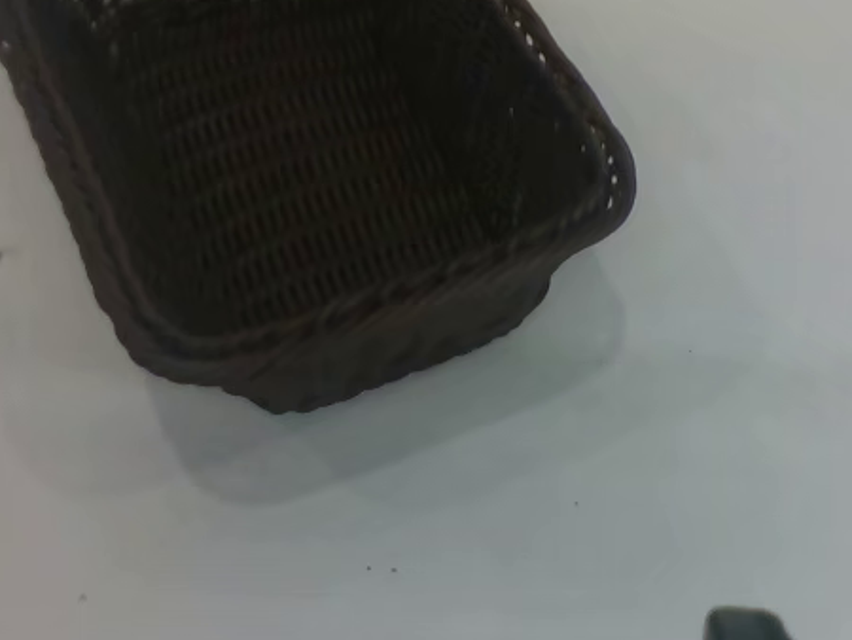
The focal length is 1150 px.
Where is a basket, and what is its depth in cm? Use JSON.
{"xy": [296, 190], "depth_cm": 53.0}
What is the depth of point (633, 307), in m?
0.525
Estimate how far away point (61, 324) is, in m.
0.500
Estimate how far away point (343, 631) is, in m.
0.439
